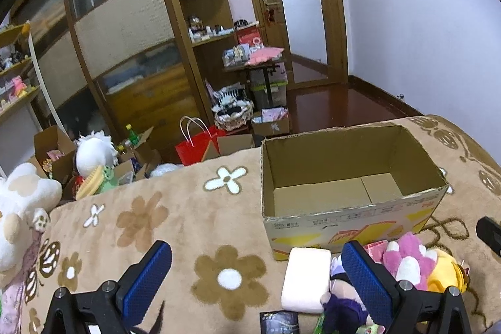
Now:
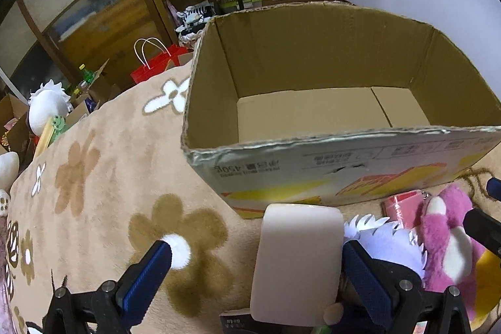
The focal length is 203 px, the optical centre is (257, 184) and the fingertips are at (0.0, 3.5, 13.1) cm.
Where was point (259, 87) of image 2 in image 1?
[288, 182]
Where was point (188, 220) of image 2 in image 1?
[241, 260]
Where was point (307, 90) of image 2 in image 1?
[318, 183]
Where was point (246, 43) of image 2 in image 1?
[281, 156]
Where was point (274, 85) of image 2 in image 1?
[297, 180]
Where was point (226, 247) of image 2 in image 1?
[265, 276]
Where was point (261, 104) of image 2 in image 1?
[289, 192]
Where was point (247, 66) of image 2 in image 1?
[282, 169]
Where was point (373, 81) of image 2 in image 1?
[361, 173]
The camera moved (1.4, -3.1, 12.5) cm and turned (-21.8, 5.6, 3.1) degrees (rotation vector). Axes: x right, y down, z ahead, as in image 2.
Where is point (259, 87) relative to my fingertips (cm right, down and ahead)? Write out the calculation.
Same point in image 1: (288, 182)
Lens distortion: too large to triangulate
Depth ≈ 20.5 cm
Right of the camera ≈ 0.3 cm
Down from the camera ≈ -10.6 cm
Offset = (right, down, depth) - fingertips = (0.3, -10.6, 20.5) - (0.0, 3.5, 13.1) = (0.3, -14.1, 7.4) cm
Would closing now pinch that exact spot? no
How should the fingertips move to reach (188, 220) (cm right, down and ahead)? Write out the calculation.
Same point in image 1: (241, 260)
Lens distortion: too large to triangulate
Depth ≈ 17.7 cm
Right of the camera ≈ -6.3 cm
Down from the camera ≈ 3.3 cm
Offset = (right, down, depth) - fingertips = (-6.3, 3.3, 17.7) - (0.0, 3.5, 13.1) = (-6.3, -0.2, 4.6) cm
Would closing now pinch that exact spot? no
